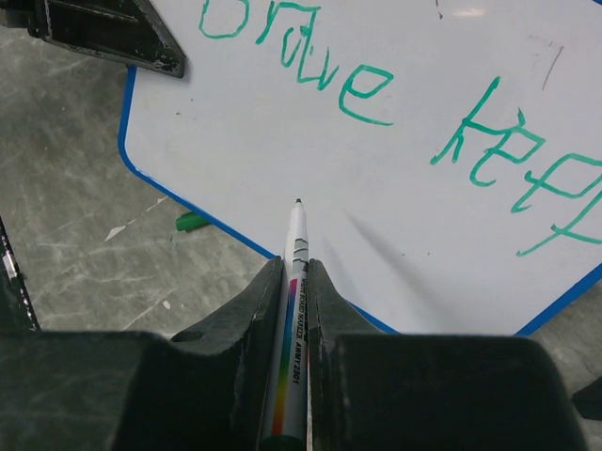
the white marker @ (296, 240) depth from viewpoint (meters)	0.156
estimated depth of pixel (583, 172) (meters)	0.176
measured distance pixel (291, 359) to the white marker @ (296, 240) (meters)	0.068
